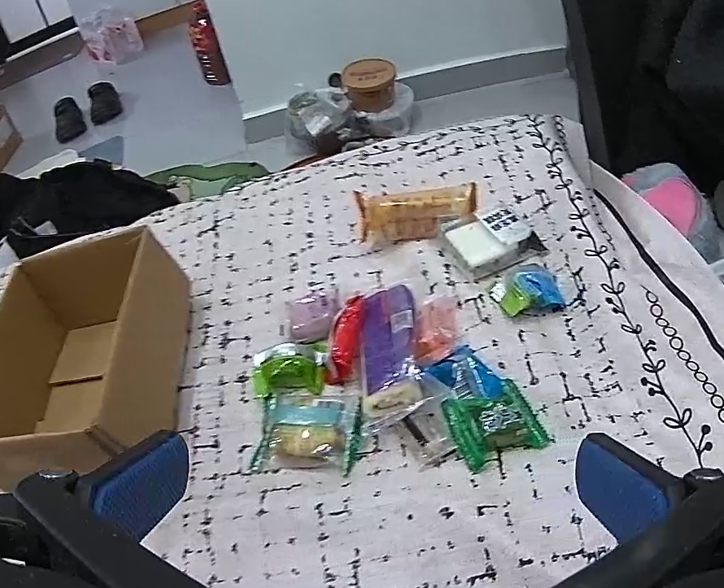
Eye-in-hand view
Q1. At what distance from the camera does point (234,213) appear? No need to be exact.
A1. about 630 mm

Q2. Tell me the distance from the viewpoint to point (251,258). No need to be exact.
A2. about 581 mm

Q3. Point (457,358) — depth? No need to be exact.
A3. about 421 mm

